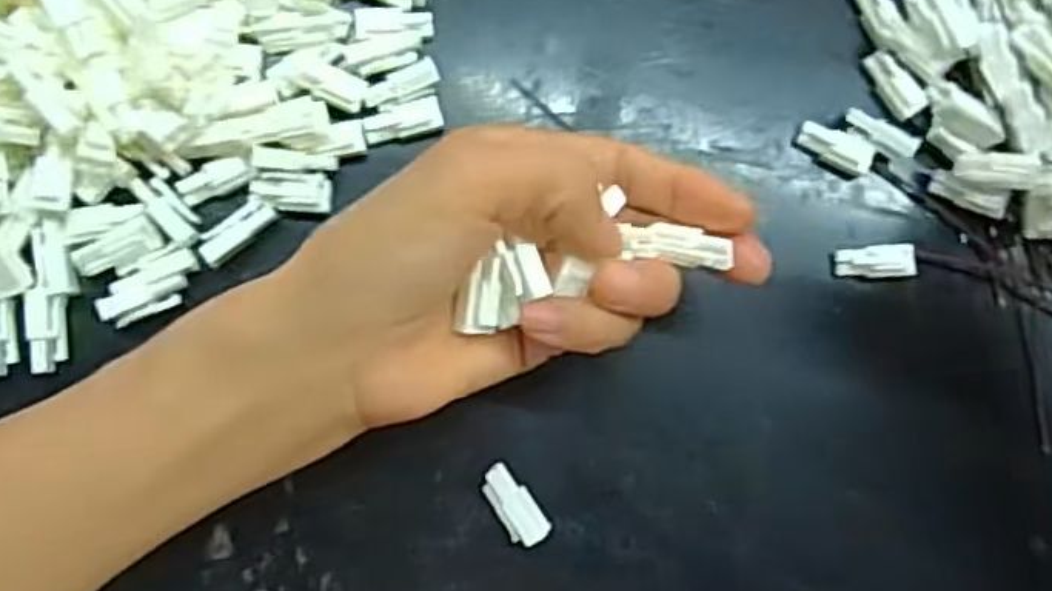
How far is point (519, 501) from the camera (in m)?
0.282
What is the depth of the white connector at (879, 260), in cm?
31.3
